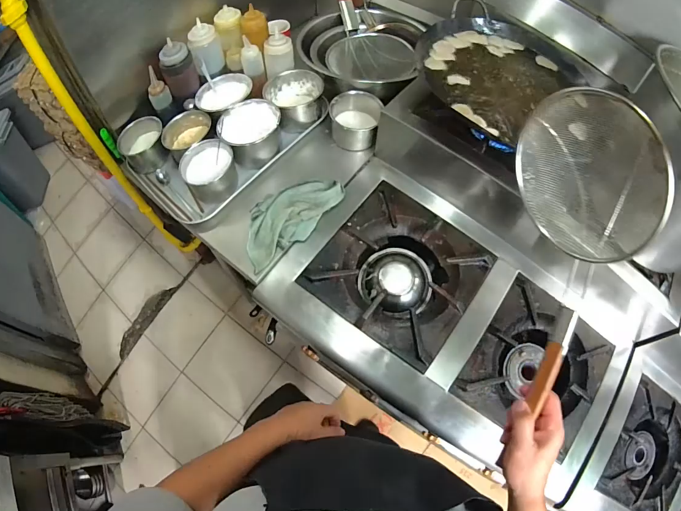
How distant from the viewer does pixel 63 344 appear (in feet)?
4.099

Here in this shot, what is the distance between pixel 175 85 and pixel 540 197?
78.9 centimetres

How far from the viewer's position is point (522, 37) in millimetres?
681

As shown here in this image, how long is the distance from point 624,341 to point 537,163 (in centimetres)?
58.7

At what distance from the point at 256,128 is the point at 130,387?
1210mm

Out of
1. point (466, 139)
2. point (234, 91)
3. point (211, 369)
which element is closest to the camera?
point (466, 139)

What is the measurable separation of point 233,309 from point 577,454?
49.74 inches

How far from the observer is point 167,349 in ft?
4.531

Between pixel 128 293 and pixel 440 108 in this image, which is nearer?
pixel 440 108

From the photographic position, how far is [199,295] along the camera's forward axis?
146.5 centimetres

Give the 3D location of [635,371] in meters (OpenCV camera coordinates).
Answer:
(0.671, 0.266, 0.637)

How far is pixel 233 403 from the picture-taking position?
1280 mm

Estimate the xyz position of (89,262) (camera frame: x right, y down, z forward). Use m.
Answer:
(-1.213, 0.026, 1.523)

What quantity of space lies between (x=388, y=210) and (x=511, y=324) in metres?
0.350

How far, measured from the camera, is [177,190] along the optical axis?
792 mm

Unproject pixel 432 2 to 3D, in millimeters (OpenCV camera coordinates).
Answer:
(248, -737, 891)

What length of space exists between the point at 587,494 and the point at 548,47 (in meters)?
1.003

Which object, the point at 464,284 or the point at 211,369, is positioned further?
the point at 211,369

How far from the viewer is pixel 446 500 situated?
0.273m

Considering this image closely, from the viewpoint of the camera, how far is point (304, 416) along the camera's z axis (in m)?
0.545

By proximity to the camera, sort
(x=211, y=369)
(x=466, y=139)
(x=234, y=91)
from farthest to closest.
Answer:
(x=211, y=369) → (x=234, y=91) → (x=466, y=139)

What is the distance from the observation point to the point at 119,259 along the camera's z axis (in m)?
1.500
